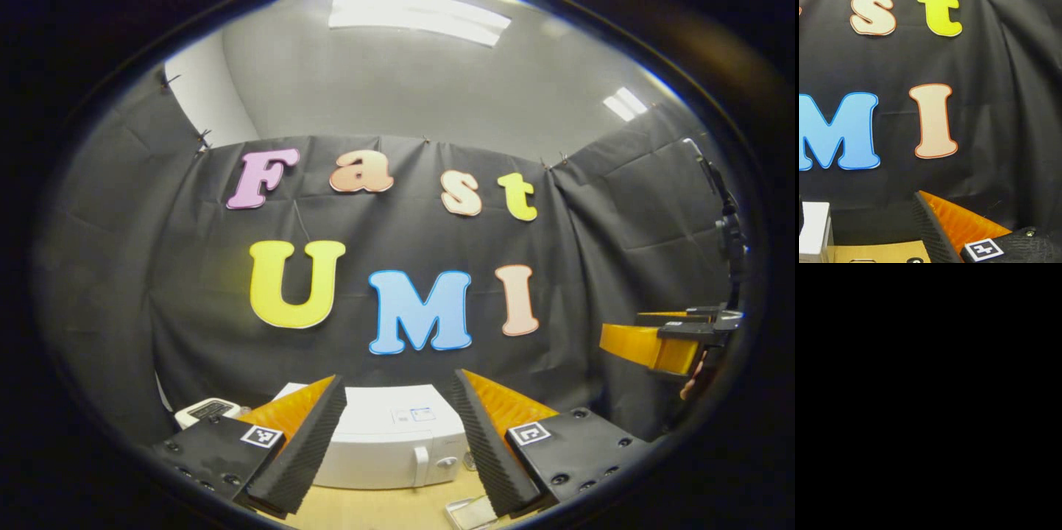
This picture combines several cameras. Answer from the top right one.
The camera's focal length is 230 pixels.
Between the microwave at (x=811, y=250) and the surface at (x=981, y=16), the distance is 45.9 inches.
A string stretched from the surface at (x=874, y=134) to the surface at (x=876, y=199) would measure 11.0 inches.
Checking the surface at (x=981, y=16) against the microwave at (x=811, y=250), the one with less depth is the microwave at (x=811, y=250).
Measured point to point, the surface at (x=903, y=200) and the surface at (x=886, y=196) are 2.8 inches apart.
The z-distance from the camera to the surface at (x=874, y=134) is 30.3 inches.
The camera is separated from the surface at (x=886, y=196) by 31.2 inches.
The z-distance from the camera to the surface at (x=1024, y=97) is 32.5 inches.
